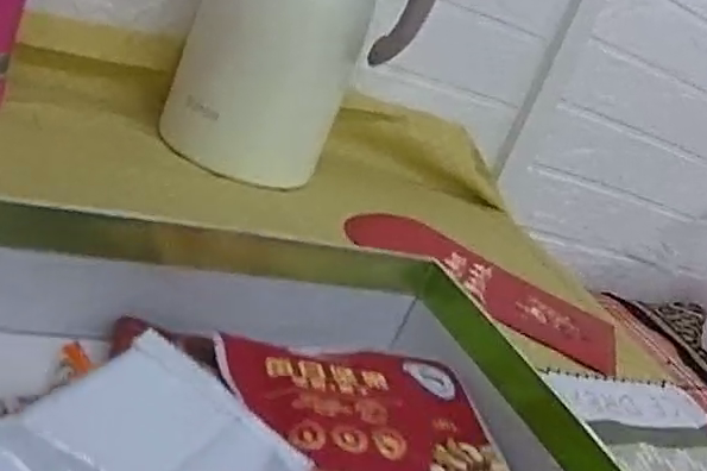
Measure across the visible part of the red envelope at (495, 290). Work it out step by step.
Actual size ≈ 22.5 cm
Endpoints: (354, 216), (614, 354)
Size in the image = √((614 − 354)² + (354 − 216)²) = 294 px
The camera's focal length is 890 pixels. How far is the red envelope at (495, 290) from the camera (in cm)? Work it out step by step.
Depth = focal length × actual size ÷ size in the image = 890 × 22.5 ÷ 294 = 68.1 cm
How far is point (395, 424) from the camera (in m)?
0.36
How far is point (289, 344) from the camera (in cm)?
45.6
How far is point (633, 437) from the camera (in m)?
0.53
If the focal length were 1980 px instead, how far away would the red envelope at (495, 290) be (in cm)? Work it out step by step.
Depth = focal length × actual size ÷ size in the image = 1980 × 22.5 ÷ 294 = 151.5 cm
